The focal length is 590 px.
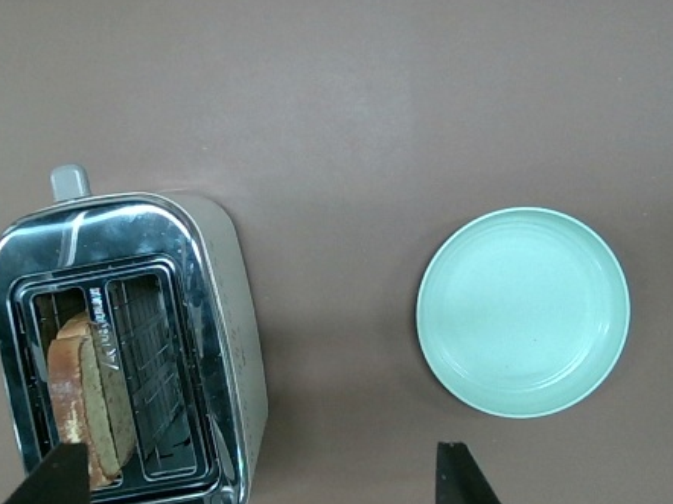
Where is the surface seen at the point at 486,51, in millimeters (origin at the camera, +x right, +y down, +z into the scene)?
(141, -189, 557)

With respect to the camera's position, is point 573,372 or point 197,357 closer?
point 197,357

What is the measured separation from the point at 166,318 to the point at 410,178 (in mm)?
278

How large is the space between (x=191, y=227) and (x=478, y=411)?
13.96 inches

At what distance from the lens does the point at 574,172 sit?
0.571 metres

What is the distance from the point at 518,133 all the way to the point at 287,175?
22.3 centimetres

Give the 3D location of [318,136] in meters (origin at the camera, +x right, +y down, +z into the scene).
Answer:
(-0.017, -0.110, 0.559)

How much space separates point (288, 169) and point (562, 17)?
0.294 m

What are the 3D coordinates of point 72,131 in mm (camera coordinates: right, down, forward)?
(-255, -116, 550)

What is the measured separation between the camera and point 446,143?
1.850ft

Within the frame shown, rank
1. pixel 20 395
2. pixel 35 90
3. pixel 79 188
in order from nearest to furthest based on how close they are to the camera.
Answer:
pixel 20 395, pixel 79 188, pixel 35 90

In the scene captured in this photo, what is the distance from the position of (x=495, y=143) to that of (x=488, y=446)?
11.61 inches

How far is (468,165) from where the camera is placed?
56.6cm

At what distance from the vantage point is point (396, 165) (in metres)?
0.564

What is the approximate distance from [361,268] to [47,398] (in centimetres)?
29.7

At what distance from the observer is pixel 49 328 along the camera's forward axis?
1.296ft

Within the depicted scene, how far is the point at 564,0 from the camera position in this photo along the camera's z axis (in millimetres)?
555

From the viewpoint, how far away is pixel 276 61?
0.551 metres

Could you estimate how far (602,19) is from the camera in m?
0.558

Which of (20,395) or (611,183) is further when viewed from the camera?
(611,183)

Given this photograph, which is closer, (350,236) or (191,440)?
(191,440)

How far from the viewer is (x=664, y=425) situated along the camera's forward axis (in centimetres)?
59.7

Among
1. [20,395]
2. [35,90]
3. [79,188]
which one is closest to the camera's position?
[20,395]
